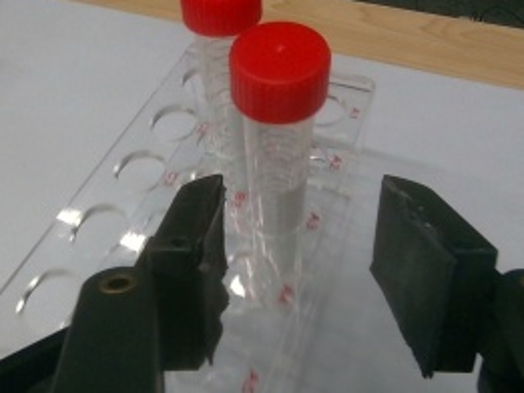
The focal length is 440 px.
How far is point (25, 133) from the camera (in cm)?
25.9
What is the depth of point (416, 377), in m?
0.167
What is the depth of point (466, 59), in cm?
30.5
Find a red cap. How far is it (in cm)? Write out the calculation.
Pixel: (282, 51)
Opposite edges: (281, 23), (281, 123)
Size in pixels = 123 - 23 = 100 px
True size ≈ 2.1 cm
Depth = focal length × true size / size in pixels = 440 × 2.1 / 100 = 9.2 cm
